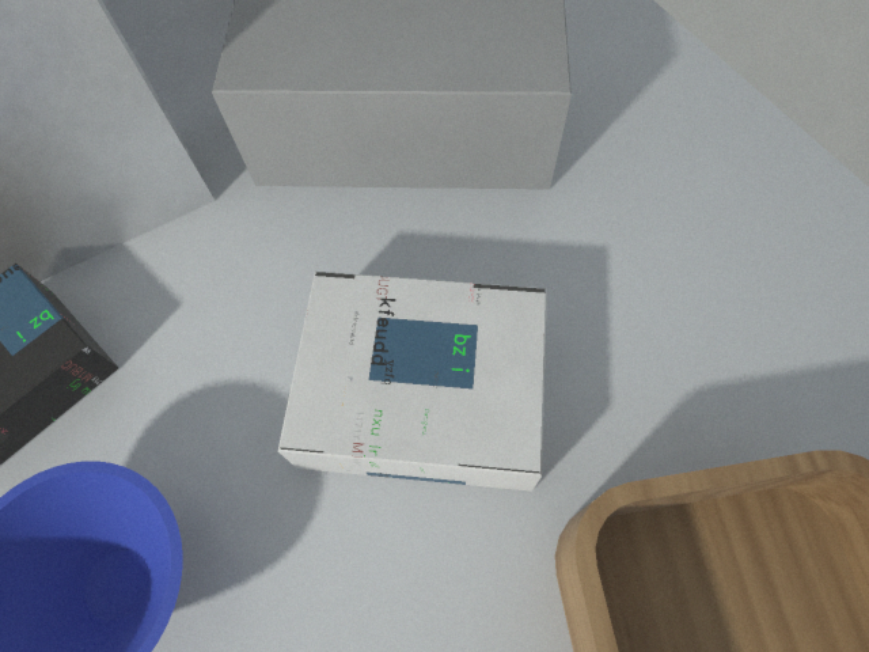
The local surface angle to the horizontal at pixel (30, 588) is 55 degrees.
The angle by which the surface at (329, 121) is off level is 90 degrees.
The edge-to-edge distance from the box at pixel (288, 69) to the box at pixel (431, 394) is 7.2 cm.
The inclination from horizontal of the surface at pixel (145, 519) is 57 degrees.
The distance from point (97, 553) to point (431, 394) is 15.6 cm.
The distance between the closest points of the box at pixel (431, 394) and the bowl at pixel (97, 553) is 4.3 cm.
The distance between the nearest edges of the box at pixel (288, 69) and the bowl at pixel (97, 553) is 16.4 cm.
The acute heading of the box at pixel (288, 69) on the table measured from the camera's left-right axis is 2 degrees.
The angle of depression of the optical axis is 65 degrees.
